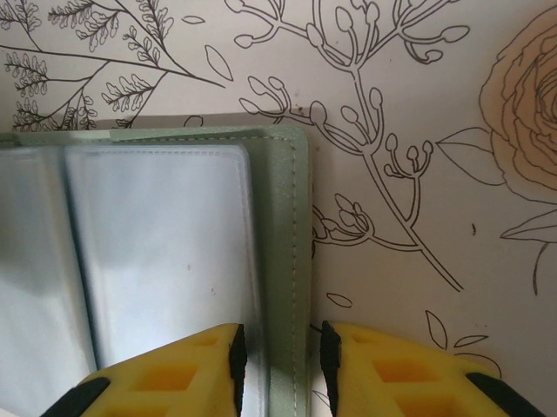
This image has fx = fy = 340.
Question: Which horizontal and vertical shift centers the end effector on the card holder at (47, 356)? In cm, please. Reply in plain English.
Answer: 8.5 cm to the left and 2.7 cm down to line up with the card holder at (47, 356).

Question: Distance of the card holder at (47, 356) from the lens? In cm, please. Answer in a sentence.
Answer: It's about 12.0 cm away.

